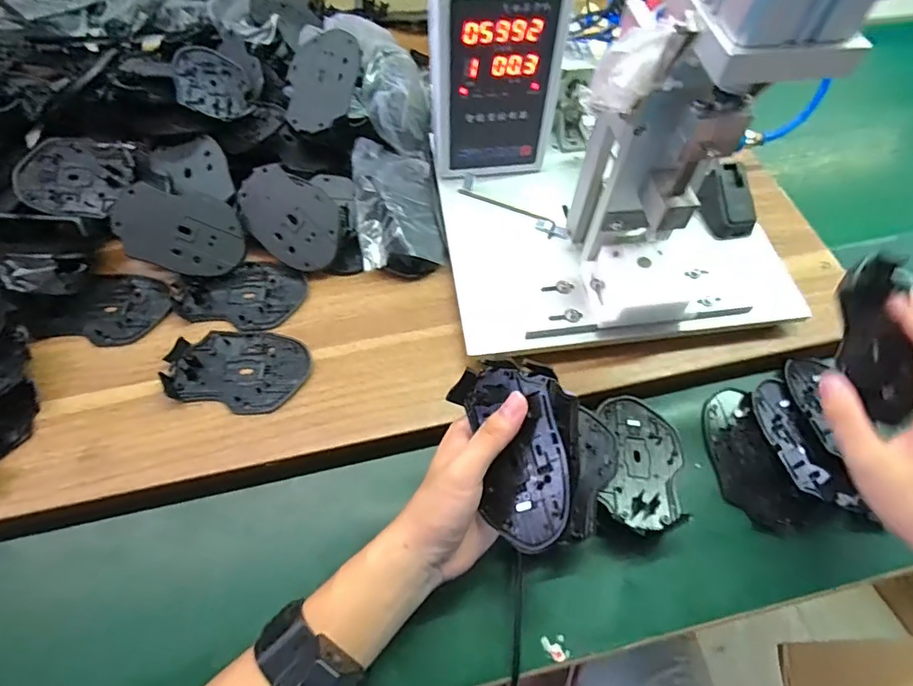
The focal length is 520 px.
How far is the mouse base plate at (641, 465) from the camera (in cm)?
41.6
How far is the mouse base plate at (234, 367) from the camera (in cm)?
43.6
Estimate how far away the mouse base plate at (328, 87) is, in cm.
51.9
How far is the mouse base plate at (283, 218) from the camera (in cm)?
48.3
